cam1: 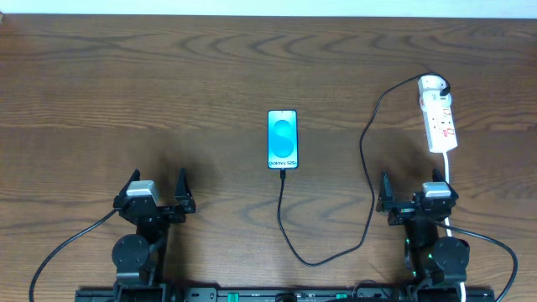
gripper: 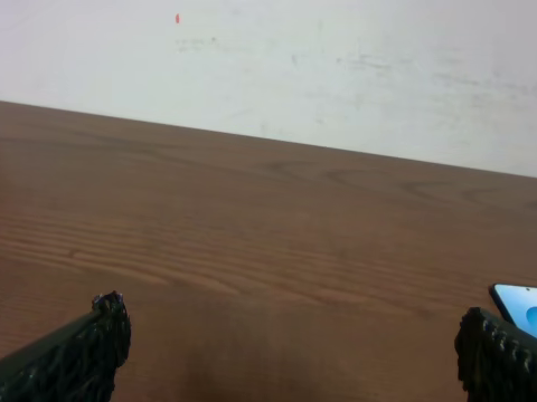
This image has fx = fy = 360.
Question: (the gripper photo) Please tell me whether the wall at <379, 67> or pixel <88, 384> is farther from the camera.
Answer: wall at <379, 67>

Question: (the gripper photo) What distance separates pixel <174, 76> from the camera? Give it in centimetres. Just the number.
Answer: 58.5

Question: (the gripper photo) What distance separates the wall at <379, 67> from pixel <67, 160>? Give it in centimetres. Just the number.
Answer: 45.8

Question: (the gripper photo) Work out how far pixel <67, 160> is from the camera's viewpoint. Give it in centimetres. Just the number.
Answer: 49.6

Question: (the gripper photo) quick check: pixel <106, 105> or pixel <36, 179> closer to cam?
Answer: pixel <36, 179>

